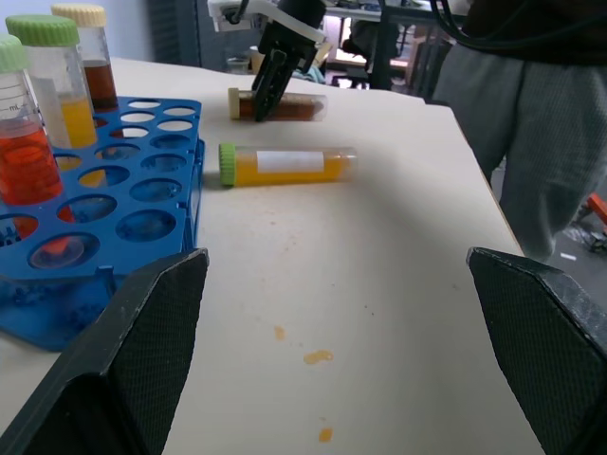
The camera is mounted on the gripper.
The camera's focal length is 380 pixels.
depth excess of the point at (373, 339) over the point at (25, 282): 0.039 m
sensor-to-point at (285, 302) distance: 0.210 m
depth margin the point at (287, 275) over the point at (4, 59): 0.068 m
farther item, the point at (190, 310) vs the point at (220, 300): the point at (220, 300)
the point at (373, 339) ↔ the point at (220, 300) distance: 0.085 m
